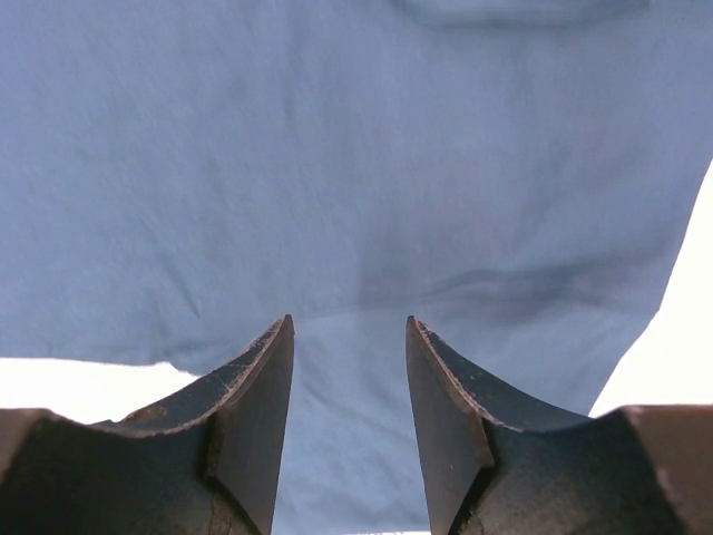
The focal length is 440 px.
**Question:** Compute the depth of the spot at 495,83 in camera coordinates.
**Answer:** Roughly 0.214 m from the viewpoint.

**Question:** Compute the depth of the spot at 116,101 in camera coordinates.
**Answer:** Roughly 0.219 m from the viewpoint.

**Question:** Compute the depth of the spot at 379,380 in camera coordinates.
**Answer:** Roughly 0.228 m from the viewpoint.

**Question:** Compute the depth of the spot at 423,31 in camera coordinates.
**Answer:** Roughly 0.213 m from the viewpoint.

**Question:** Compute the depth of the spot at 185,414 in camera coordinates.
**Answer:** Roughly 0.073 m from the viewpoint.

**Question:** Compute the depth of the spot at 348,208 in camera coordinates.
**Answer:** Roughly 0.221 m from the viewpoint.

